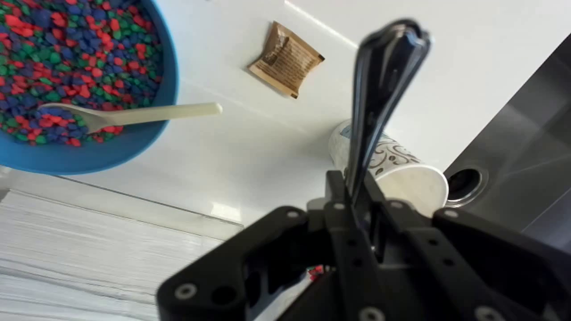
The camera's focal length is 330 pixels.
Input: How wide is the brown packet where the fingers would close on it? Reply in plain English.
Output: Somewhere near 47 mm.
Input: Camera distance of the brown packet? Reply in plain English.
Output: That's 300 mm.
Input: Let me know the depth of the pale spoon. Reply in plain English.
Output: Estimated at 239 mm.
